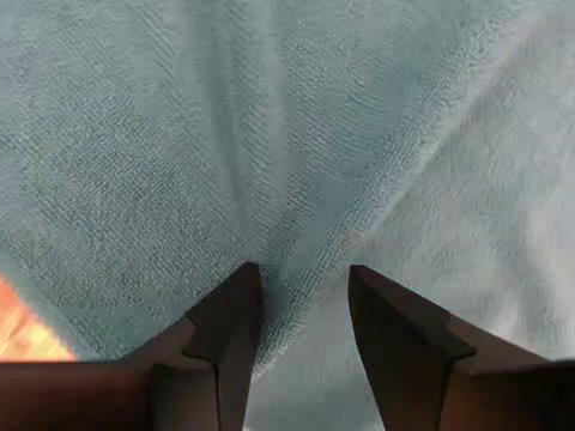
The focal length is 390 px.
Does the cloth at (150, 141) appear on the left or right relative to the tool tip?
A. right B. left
B. left
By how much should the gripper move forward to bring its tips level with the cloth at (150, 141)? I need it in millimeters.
11 millimeters.
